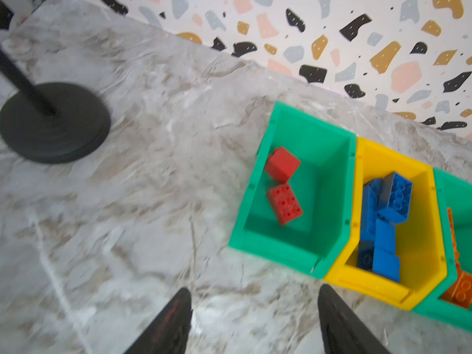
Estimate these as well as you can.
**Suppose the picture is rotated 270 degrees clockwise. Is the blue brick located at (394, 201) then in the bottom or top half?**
top

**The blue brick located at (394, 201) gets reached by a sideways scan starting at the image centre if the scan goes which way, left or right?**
right

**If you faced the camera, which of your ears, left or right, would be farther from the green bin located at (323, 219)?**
right

